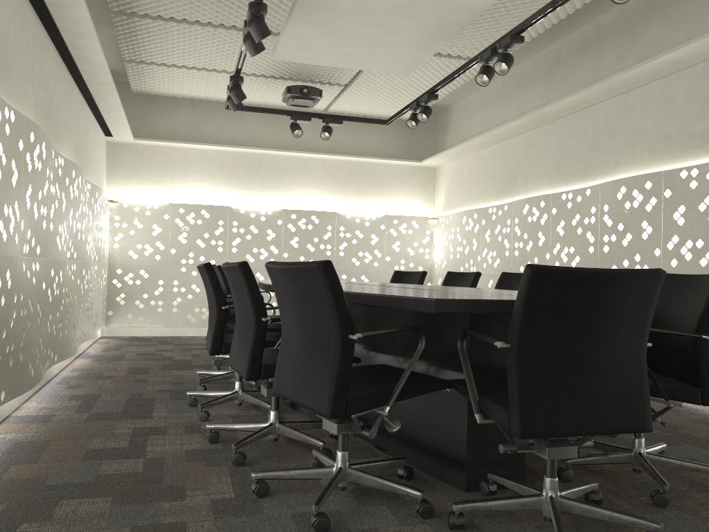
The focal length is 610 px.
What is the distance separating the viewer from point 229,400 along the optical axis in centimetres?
309

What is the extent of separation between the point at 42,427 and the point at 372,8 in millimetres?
2644

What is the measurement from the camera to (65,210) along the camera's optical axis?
3.89 meters

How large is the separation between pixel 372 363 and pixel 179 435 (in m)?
0.90

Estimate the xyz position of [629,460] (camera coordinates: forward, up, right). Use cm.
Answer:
(223, -71, 100)

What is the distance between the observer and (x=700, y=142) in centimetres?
363

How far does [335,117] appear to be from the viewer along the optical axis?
17.6 feet

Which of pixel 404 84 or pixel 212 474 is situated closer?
pixel 212 474

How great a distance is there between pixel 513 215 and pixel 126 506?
4.39 m

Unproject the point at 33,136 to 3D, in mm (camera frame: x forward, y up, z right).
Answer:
(2964, 623, -1549)

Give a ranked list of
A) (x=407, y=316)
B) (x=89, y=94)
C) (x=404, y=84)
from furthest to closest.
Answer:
(x=404, y=84) → (x=89, y=94) → (x=407, y=316)

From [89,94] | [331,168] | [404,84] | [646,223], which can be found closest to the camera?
[646,223]

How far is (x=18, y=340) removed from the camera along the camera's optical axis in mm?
2837

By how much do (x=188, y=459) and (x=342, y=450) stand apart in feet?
2.31

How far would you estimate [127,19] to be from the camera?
439cm

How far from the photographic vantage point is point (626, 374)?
65.4 inches

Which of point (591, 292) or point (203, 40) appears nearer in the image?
point (591, 292)

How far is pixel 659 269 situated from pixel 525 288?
0.40 meters

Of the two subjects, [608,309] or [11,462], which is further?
[11,462]

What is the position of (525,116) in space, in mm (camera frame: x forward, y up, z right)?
(4964, 1206, 1385)

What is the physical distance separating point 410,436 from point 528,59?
13.9 feet

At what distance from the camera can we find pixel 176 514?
1801mm

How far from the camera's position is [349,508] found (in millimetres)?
1882
